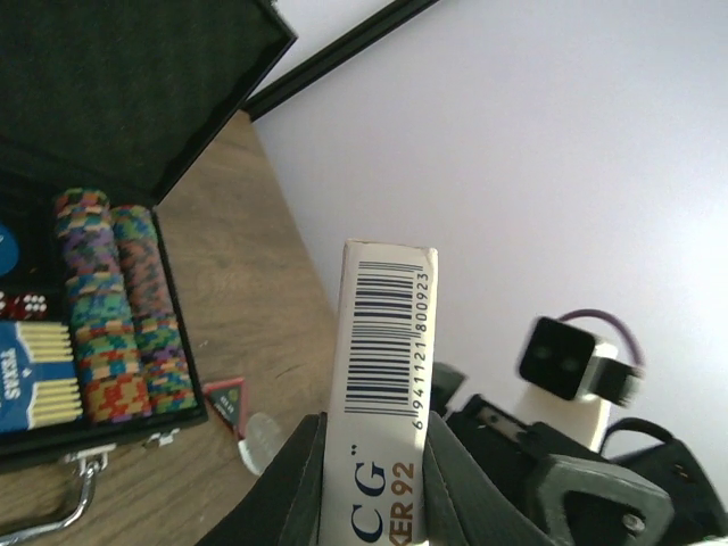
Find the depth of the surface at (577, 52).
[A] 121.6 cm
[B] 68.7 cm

B

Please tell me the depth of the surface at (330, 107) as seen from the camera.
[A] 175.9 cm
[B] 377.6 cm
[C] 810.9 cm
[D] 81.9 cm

D

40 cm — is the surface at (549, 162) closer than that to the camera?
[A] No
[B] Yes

A

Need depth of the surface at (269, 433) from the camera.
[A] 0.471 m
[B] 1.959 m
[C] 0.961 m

A

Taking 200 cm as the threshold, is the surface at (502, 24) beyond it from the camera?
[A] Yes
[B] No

B

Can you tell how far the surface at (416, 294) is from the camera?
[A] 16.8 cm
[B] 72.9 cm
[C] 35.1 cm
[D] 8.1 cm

D

